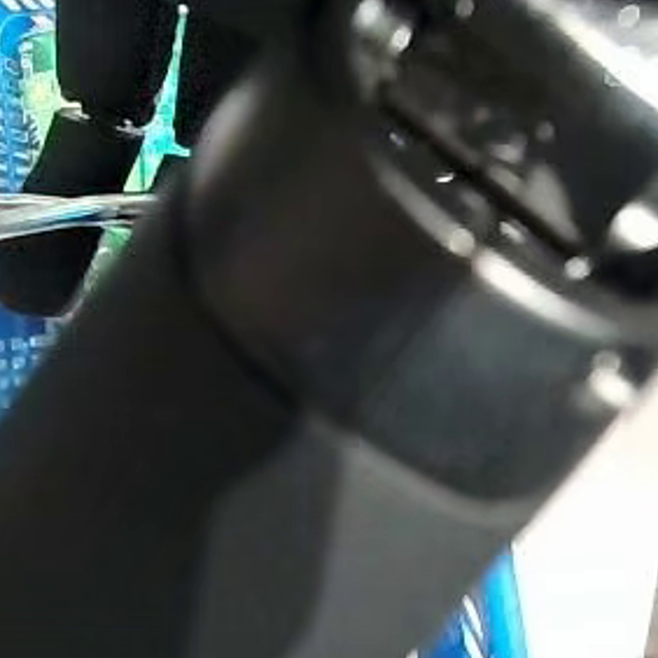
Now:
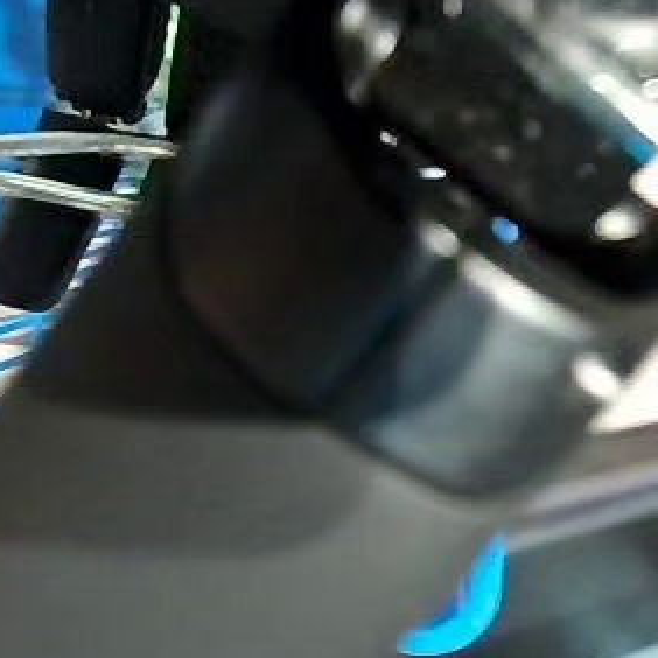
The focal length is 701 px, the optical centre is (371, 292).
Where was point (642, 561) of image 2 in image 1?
out of view
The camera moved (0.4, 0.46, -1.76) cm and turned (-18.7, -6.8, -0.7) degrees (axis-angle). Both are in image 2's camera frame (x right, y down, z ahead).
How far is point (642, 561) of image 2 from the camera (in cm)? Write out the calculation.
Match in image 1: out of view, so can't triangulate
Depth by eye ≈ 85.4 cm
